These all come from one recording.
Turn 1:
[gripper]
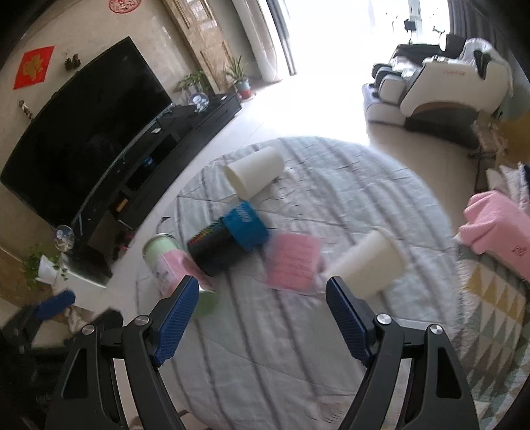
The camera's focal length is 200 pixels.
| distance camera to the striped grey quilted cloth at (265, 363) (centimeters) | 21.9 |
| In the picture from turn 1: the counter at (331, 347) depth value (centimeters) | 20.8 |
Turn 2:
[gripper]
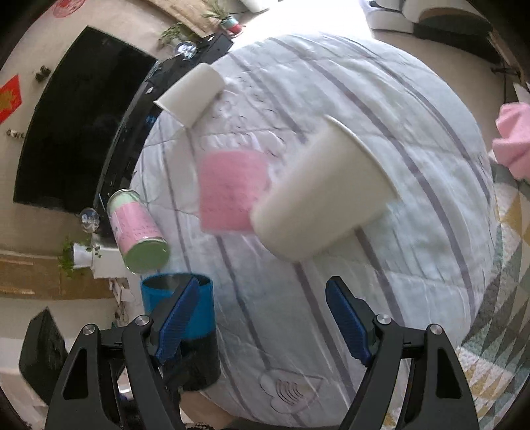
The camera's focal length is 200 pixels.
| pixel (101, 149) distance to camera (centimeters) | 115.6 |
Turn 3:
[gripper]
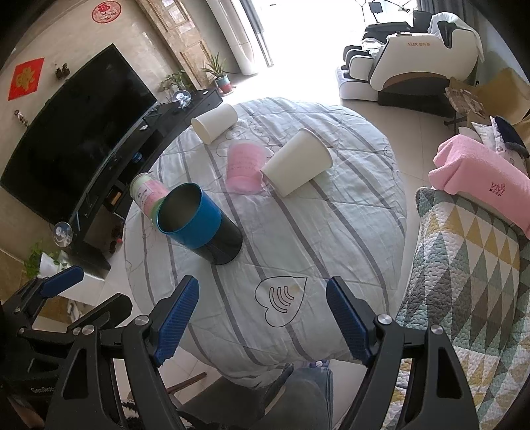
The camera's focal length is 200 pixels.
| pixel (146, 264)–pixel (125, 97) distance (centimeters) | 171.9 |
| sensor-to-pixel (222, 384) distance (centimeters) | 35.8 |
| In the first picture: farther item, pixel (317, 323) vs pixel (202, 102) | pixel (202, 102) |
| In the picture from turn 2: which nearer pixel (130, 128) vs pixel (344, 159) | pixel (344, 159) |
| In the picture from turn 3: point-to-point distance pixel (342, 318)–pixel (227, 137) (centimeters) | 41.2 |
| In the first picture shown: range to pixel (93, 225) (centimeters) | 111.0 |
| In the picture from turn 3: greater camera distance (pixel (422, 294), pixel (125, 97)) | pixel (125, 97) |
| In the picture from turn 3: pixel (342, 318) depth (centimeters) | 8.8 |
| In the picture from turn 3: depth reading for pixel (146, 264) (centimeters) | 32.5 |
